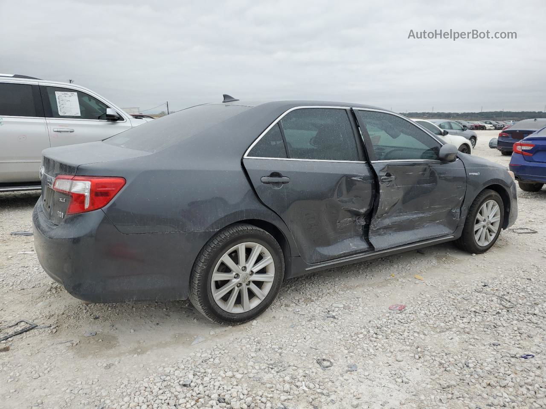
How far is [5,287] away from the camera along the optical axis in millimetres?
3662

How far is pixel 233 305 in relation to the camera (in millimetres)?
3062

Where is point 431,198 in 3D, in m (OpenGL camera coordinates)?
(1.49, 0.06, -4.12)

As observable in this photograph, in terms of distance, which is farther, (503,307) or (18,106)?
(18,106)

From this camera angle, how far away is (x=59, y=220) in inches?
107

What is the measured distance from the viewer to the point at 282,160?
318 centimetres

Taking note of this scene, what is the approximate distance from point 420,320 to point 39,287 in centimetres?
309

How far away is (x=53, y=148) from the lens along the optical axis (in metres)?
3.32

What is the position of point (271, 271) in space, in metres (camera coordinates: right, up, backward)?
(-0.01, -0.48, -3.15)

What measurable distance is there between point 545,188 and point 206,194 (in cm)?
881

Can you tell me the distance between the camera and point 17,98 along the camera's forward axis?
20.8 ft

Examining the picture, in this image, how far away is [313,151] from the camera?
3.40m

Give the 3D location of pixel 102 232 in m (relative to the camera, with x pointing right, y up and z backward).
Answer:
(-0.99, -0.16, -2.55)

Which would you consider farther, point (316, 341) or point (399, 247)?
point (399, 247)

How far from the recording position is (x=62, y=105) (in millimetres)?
6711

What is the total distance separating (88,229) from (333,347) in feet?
5.62

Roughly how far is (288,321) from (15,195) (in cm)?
666

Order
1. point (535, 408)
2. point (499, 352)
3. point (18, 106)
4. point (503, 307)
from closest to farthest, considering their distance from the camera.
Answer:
point (535, 408) → point (499, 352) → point (503, 307) → point (18, 106)

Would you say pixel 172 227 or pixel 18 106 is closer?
pixel 172 227

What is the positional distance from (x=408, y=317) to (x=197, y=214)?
179 centimetres

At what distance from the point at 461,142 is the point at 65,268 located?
15022 mm

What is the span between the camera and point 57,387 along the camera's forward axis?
2436 mm

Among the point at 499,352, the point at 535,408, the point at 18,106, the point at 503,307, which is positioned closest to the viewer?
the point at 535,408
